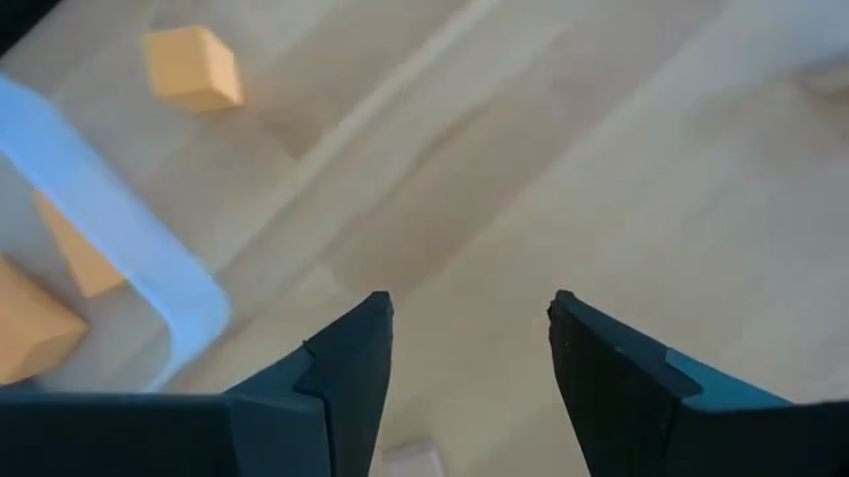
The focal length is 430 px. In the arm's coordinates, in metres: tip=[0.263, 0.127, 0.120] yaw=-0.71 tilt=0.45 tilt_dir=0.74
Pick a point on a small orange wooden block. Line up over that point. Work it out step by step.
Small orange wooden block: pixel (193, 73)
Where the gripper would land: (435, 301)
Offset right in the picture ≈ -0.116 m
Offset up in the picture ≈ 0.109 m
Picture right, in the arm's axes = (cos(yaw), sin(yaw)) = (cos(-0.71), sin(-0.71)) = (0.758, -0.652)
Picture up, in the arm's axes = (-sin(yaw), cos(yaw)) = (0.652, 0.758)
Move = offset right × picture right + offset up × picture up = -0.116 × (0.758, -0.652) + 0.109 × (0.652, 0.758) = (-0.017, 0.158) m
Target = tip + move = (0.263, 0.127) + (-0.017, 0.158) = (0.246, 0.285) m
Distance to move = √((-0.017)² + 0.158²) = 0.159 m
Lined up before the move (within 0.02 m)? 0.159 ≥ 0.02, so no
